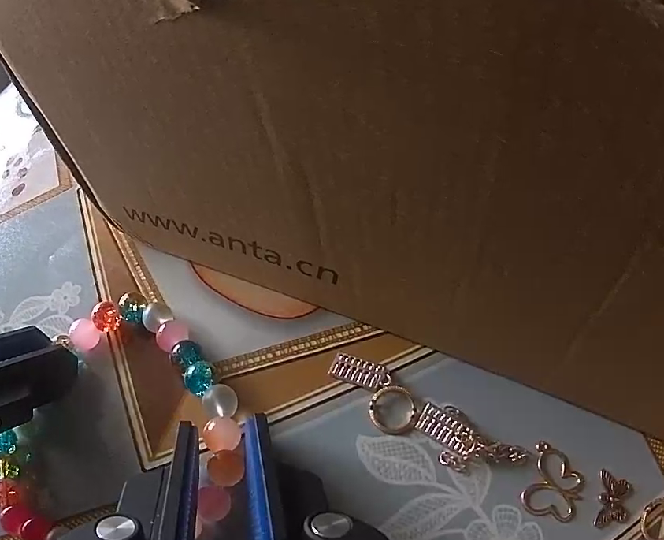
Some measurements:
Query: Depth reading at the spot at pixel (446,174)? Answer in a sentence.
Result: In this image, the depth of the spot at pixel (446,174) is roughly 3 inches.
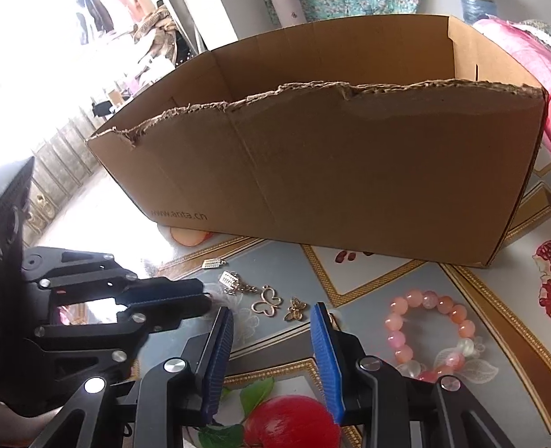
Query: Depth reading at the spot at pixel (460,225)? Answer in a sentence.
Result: In this image, the depth of the spot at pixel (460,225) is roughly 5 inches.
